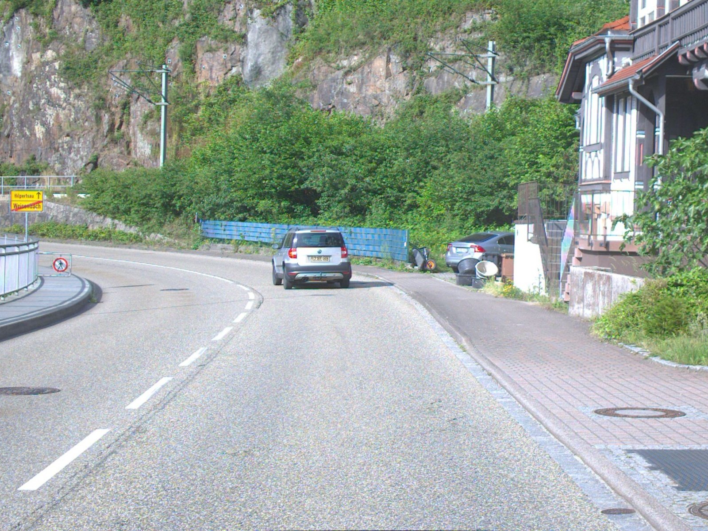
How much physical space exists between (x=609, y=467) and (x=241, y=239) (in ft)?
190

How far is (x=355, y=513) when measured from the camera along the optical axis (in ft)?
28.4

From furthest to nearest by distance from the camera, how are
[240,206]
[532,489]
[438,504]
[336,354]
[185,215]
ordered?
[185,215] > [240,206] > [336,354] > [532,489] > [438,504]

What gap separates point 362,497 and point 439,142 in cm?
5319

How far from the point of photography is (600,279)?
2578 centimetres

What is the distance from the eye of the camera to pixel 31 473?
10174 mm

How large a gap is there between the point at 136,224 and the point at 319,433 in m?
66.5

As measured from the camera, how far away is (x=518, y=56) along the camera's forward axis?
7627 cm

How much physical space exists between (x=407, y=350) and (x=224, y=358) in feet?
9.22

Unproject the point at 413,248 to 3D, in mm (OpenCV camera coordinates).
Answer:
(1965, -583, 50362)

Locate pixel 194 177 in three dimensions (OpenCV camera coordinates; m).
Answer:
(-7.73, -4.25, 73.63)

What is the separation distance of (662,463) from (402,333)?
1379 cm

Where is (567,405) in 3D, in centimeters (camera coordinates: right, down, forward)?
(197, 128, 1400)

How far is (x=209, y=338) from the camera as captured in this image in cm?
2310

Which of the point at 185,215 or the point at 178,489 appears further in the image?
the point at 185,215

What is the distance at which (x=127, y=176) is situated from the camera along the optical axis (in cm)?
7704

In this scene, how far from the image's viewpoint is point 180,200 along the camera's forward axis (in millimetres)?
76084

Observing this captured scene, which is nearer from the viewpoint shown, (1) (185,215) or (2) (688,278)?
(2) (688,278)

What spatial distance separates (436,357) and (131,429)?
779 centimetres

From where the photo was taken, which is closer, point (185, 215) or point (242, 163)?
point (242, 163)

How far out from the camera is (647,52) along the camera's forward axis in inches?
1222

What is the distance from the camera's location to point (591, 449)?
1100 cm

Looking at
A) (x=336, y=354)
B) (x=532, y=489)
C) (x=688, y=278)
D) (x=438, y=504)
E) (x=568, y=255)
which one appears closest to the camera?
(x=438, y=504)
